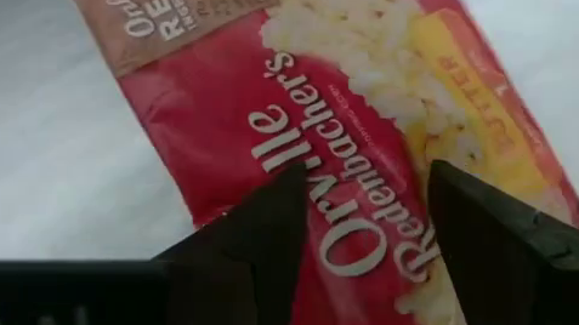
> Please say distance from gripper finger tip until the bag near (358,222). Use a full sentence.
The straight-line distance between the gripper tips and the bag near (358,222) is 0.5 in.
